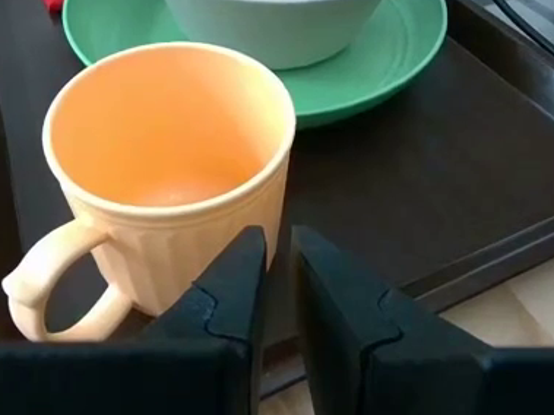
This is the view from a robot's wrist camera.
Does the TCP fall short of the mug @ (171, 180) after 60 mm along its heading? Write 1 for yes and 0 for no. Answer: 1
If I wanted my jaws lined up with the mug @ (171, 180), how far would I slide sideways (millimeters)? Answer: left: 44
